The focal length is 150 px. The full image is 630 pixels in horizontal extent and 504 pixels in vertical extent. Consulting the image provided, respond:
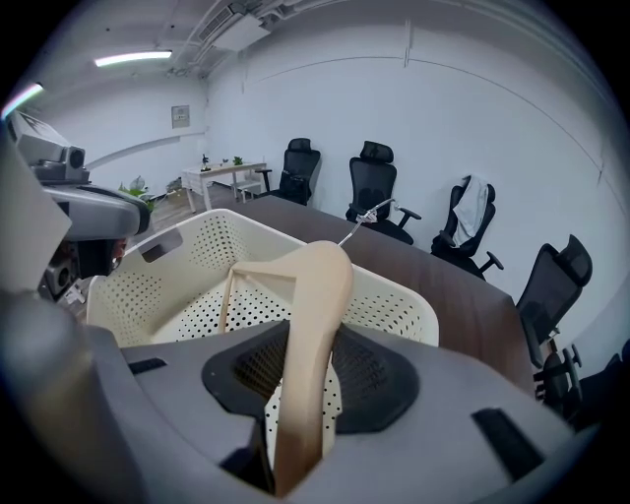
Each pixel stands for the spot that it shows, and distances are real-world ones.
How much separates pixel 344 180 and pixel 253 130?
1.906m

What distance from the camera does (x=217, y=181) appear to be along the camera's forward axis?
11.368 ft

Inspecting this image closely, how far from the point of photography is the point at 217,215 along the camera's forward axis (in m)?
0.248

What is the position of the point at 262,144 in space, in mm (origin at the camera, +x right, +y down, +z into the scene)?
(-874, -1779, 2114)

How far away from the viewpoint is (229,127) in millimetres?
2326

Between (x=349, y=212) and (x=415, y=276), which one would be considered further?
(x=349, y=212)

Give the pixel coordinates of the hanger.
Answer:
(320,286)

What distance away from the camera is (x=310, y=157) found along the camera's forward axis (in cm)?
168.0

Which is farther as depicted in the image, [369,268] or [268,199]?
[268,199]

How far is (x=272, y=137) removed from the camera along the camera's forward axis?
1961 mm

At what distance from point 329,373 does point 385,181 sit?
1631mm

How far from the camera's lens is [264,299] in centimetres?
26.9

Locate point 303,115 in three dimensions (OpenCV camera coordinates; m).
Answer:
(-0.141, -1.778, 1.565)

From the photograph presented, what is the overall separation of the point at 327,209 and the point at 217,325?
78.85 inches

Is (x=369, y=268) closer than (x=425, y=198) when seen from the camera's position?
Yes

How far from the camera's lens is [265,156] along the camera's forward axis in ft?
7.207

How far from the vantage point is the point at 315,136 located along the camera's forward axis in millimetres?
1637

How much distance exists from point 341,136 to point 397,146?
25.79 inches
